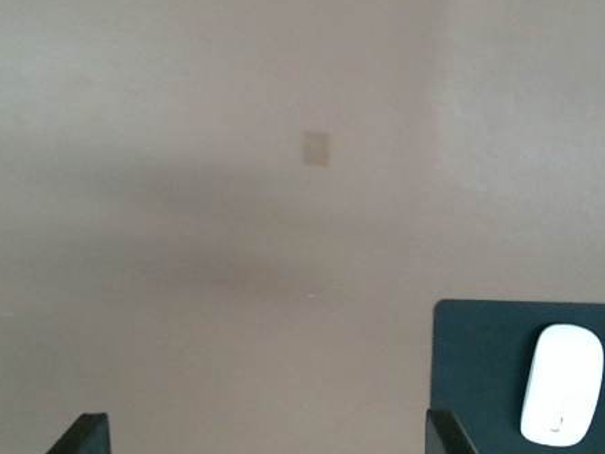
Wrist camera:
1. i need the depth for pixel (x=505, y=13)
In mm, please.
432 mm
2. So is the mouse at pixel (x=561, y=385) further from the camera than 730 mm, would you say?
No
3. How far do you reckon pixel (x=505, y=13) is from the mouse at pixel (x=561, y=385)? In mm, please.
320 mm
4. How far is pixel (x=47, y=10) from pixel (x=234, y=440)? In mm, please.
440 mm
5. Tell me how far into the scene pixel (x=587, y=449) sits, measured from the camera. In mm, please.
489 mm
